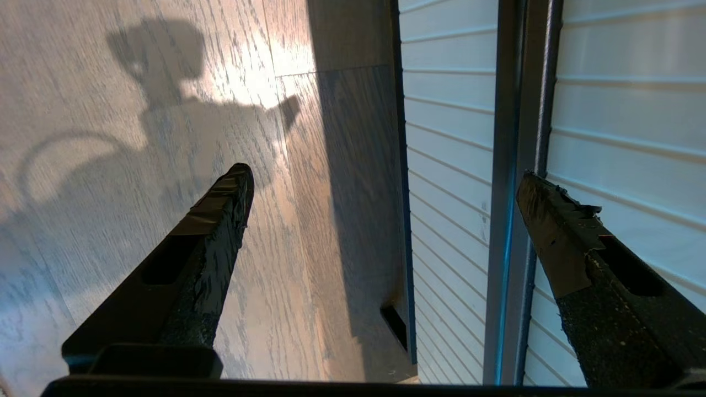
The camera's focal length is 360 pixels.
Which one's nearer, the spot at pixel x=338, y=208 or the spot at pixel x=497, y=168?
The spot at pixel x=497, y=168 is closer.
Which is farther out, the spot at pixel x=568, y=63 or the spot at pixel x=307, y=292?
The spot at pixel x=307, y=292 sits farther back.
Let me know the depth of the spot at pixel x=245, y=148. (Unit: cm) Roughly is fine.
Depth: 38 cm.
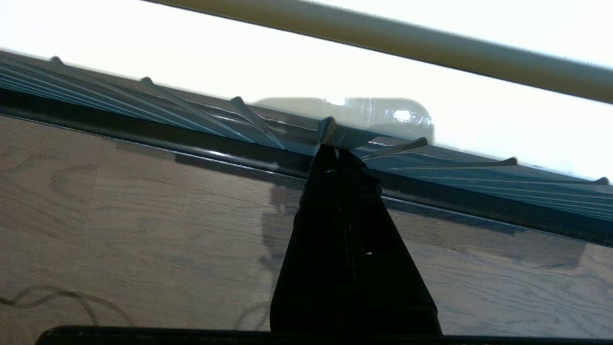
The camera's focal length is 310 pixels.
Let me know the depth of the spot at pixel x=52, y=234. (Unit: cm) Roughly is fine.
Depth: 50 cm.
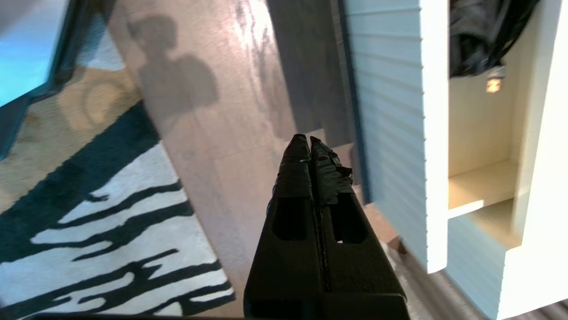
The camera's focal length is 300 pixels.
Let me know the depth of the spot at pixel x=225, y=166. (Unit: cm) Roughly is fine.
Depth: 69 cm.
